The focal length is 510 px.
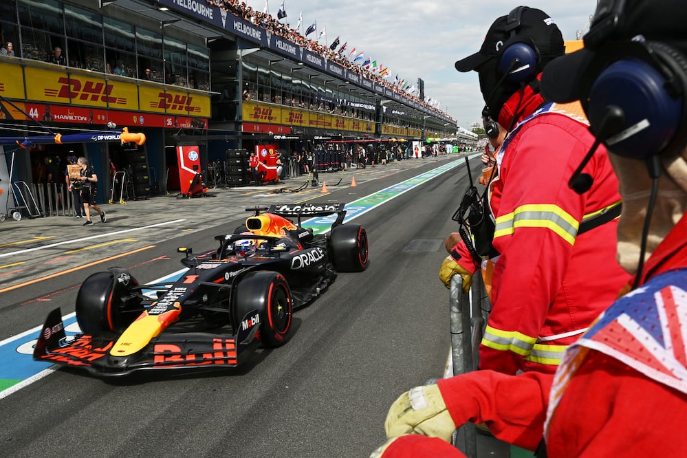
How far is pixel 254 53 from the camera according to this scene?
29.1 meters

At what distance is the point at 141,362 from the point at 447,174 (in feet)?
93.9

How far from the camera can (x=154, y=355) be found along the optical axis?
422cm

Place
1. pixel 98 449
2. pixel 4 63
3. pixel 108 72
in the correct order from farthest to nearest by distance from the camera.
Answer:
pixel 108 72, pixel 4 63, pixel 98 449

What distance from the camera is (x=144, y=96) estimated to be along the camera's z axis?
2079cm

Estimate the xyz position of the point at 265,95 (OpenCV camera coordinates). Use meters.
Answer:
(-4.92, -8.52, 31.72)

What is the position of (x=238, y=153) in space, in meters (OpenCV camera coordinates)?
(-5.24, -3.89, 25.40)

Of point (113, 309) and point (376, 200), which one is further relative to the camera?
point (376, 200)

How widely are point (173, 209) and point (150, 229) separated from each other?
4.19 meters

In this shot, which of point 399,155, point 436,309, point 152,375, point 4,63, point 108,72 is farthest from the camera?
point 399,155

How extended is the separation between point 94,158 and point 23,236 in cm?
811

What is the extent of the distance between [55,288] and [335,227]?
4.03 m

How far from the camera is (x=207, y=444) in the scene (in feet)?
11.2

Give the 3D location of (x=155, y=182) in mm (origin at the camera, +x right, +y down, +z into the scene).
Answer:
(-8290, -2118, 22538)

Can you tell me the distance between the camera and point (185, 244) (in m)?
10.5

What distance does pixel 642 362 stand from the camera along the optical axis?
62 centimetres

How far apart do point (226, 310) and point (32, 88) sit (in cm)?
1473

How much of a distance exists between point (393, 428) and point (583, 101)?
880 mm

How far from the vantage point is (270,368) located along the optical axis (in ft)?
14.9

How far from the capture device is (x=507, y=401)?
1368 millimetres

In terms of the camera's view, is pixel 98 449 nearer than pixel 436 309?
Yes

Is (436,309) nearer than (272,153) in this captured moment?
Yes

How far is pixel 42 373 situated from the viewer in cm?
455
